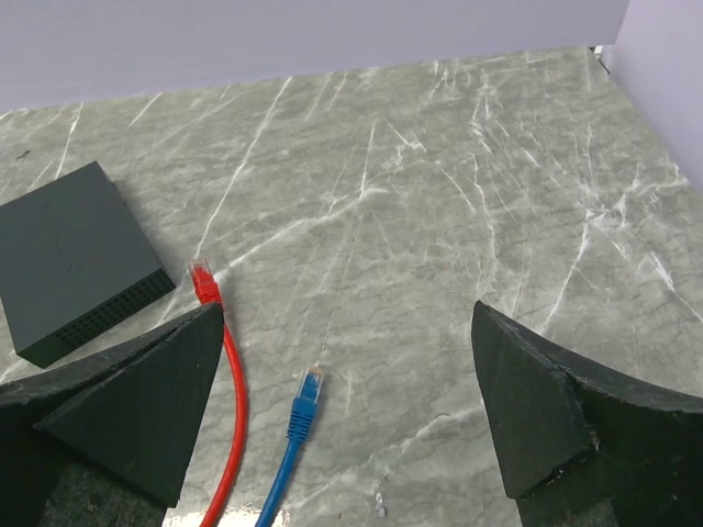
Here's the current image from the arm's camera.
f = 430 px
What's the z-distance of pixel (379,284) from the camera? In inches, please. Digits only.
11.9
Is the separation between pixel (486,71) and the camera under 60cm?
yes
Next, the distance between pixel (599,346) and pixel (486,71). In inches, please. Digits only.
12.4
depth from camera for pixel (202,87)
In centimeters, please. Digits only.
48.3
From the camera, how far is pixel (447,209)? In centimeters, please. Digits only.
34.0
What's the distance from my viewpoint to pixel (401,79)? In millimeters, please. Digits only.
457
